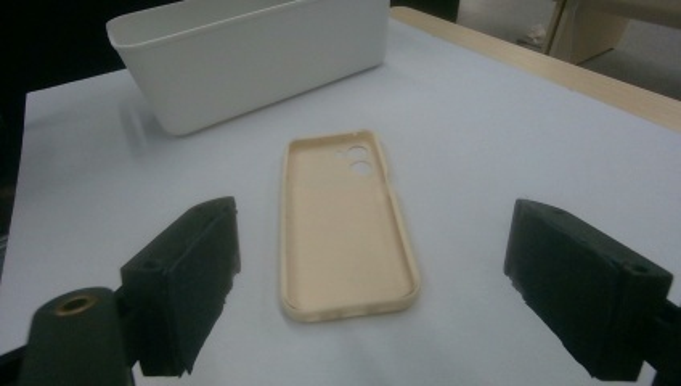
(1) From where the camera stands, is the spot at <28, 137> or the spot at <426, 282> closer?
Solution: In this photo, of the spot at <28, 137> and the spot at <426, 282>, the one closer to the camera is the spot at <426, 282>.
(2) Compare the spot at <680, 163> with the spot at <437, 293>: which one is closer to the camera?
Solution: Measured from the camera, the closer of the spot at <680, 163> and the spot at <437, 293> is the spot at <437, 293>.
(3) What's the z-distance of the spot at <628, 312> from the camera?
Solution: The depth at the spot at <628, 312> is 6.5 cm.
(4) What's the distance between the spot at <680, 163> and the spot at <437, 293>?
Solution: The vector from the spot at <680, 163> to the spot at <437, 293> has a length of 22.6 cm.
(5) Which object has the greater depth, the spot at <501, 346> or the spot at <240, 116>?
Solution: Of the spot at <501, 346> and the spot at <240, 116>, the one sitting further away is the spot at <240, 116>.
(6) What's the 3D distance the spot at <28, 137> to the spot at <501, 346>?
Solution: Straight-line distance, the spot at <28, 137> to the spot at <501, 346>: 47.7 cm.
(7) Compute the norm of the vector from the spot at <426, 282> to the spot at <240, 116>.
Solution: Measured in 3D, the distance from the spot at <426, 282> to the spot at <240, 116> is 25.6 cm.
